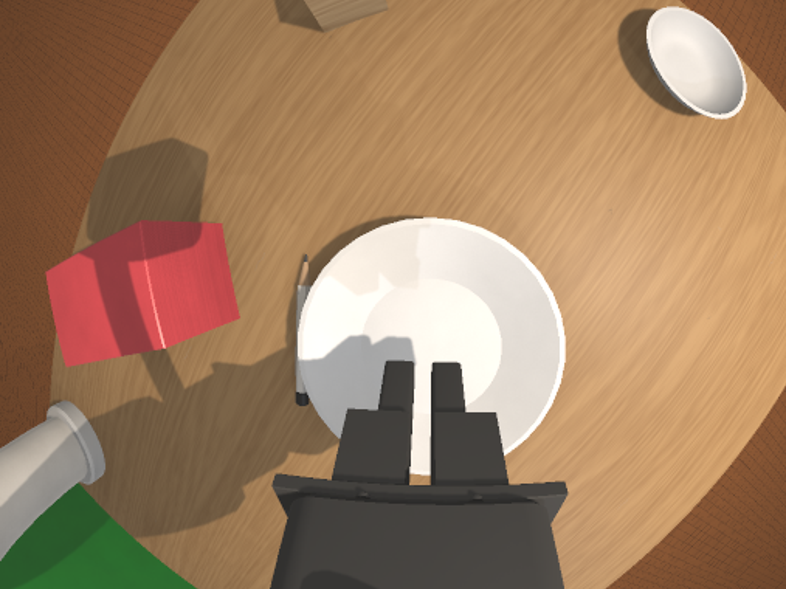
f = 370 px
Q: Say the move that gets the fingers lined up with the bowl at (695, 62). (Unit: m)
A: Correction is 0.182 m right and 0.172 m up.
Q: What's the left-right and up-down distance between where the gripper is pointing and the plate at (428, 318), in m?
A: It needs 0.002 m right and 0.004 m up.
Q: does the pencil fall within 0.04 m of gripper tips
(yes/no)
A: no
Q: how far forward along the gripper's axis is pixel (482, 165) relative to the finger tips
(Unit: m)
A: Something like 0.074 m.
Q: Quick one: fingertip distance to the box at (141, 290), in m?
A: Looks like 0.142 m.
